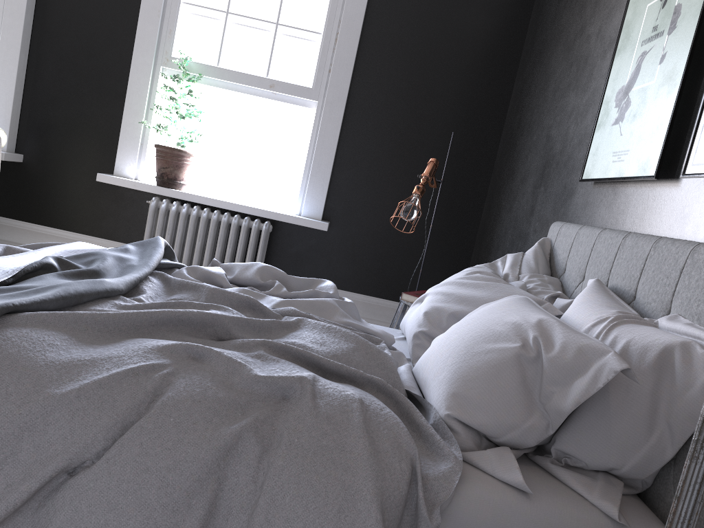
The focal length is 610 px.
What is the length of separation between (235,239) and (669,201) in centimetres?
365

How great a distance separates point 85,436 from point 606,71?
304cm

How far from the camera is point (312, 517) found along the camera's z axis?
135 cm

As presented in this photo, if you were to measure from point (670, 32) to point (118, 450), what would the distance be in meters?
2.55

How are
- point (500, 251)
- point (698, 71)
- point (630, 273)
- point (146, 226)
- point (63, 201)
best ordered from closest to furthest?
1. point (630, 273)
2. point (698, 71)
3. point (500, 251)
4. point (146, 226)
5. point (63, 201)

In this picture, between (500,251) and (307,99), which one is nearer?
(500,251)

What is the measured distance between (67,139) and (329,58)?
7.93 feet

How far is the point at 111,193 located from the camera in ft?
17.8

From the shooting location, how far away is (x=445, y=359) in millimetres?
1874

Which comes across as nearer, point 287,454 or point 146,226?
point 287,454

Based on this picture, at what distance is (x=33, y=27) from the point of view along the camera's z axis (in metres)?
5.24

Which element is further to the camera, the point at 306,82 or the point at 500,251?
the point at 306,82

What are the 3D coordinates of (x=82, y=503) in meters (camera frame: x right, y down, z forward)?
(-0.60, 0.50, 1.35)

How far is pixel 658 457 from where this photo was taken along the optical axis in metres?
1.61

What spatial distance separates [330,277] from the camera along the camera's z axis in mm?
5543

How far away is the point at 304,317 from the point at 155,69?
151 inches

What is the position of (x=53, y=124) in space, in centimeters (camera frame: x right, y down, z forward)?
(-262, -134, 536)

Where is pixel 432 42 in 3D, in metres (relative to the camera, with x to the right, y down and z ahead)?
(0.70, -2.01, 5.26)

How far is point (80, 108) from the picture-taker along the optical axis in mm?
5334

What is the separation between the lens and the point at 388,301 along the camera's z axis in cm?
556

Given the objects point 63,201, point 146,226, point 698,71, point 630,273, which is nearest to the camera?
point 630,273

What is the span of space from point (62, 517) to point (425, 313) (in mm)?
1595

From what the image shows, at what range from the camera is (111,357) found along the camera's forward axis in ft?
5.27
